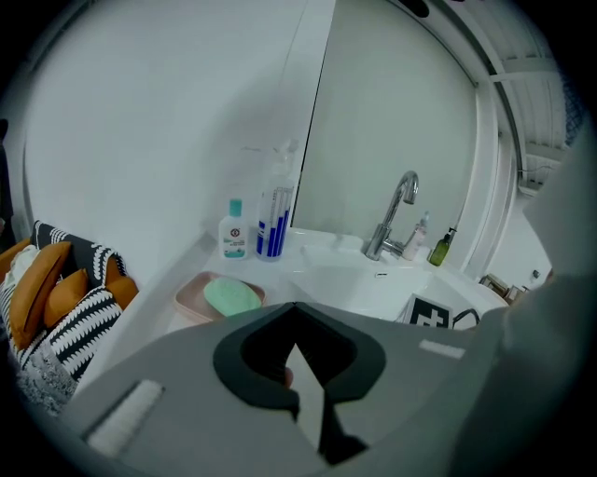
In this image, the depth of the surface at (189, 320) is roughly 14 centimetres.
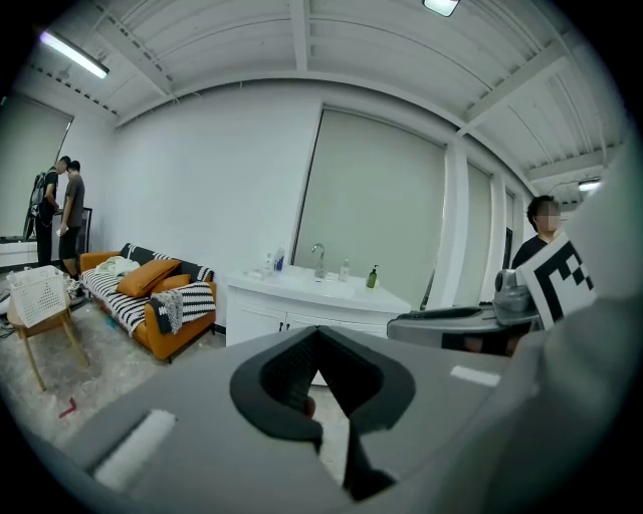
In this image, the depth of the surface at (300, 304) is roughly 76 centimetres.
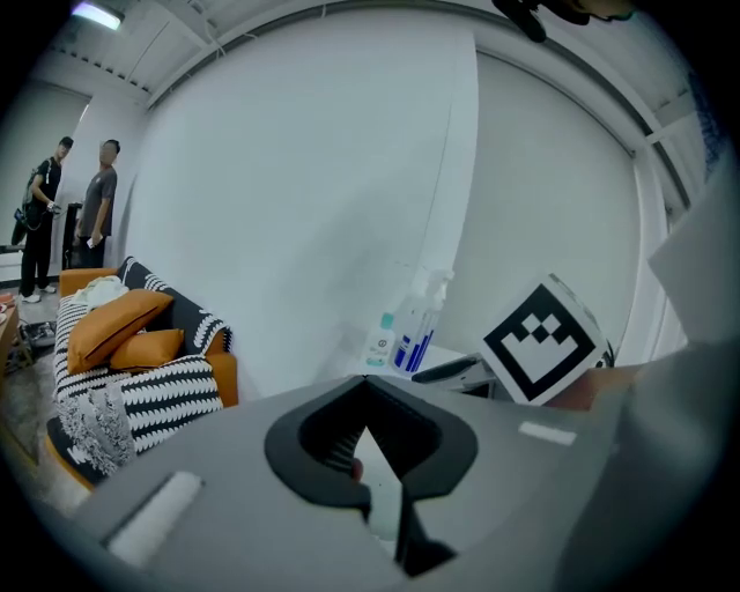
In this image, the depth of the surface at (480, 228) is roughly 56 centimetres.
